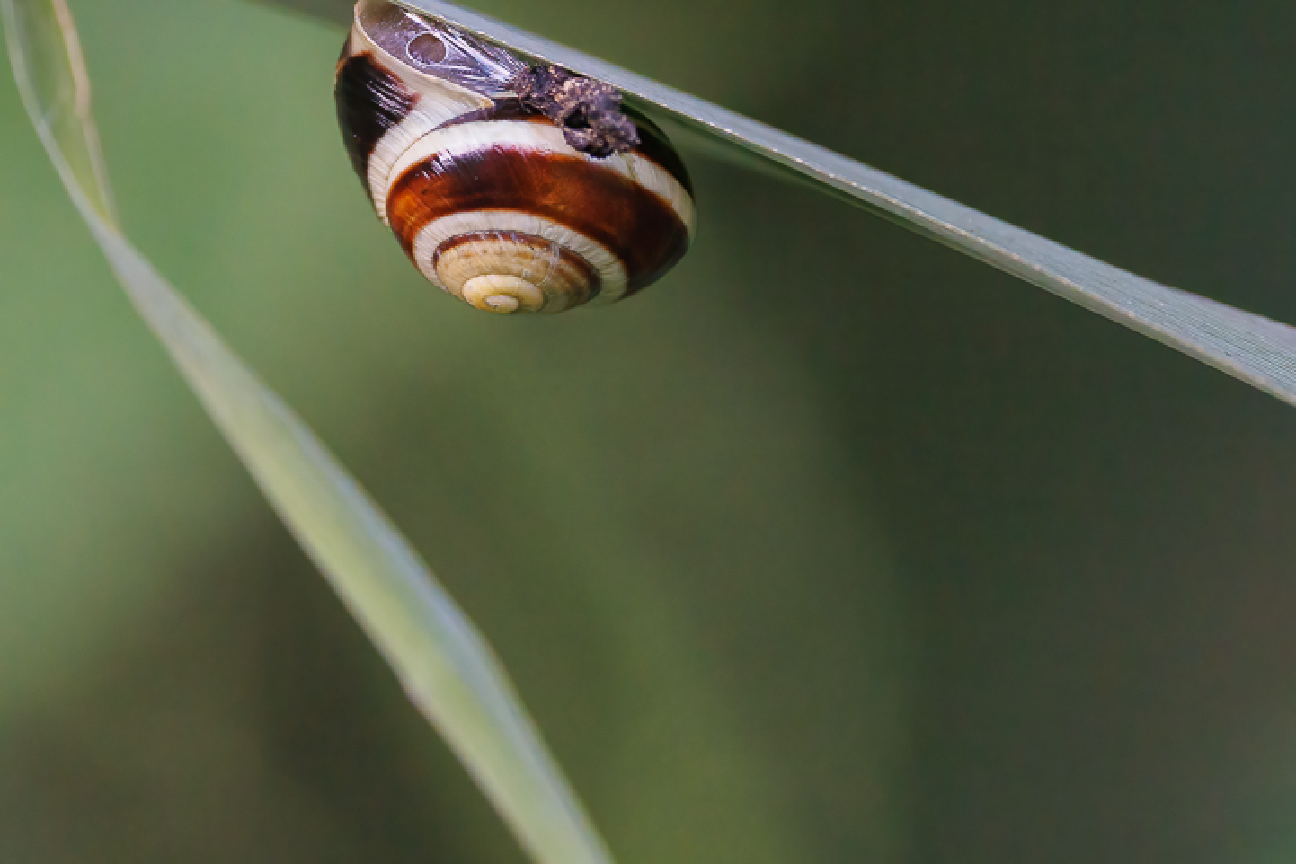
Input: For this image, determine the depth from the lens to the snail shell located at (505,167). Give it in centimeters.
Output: 8.9 centimeters
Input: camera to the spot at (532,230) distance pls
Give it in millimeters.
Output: 91 millimeters
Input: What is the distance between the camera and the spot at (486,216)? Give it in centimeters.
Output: 9.0 centimeters
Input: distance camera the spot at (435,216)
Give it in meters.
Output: 0.091 meters
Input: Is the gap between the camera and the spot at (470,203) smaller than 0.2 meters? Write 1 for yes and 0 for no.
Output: 1
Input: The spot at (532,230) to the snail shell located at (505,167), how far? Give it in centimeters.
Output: 0.4 centimeters
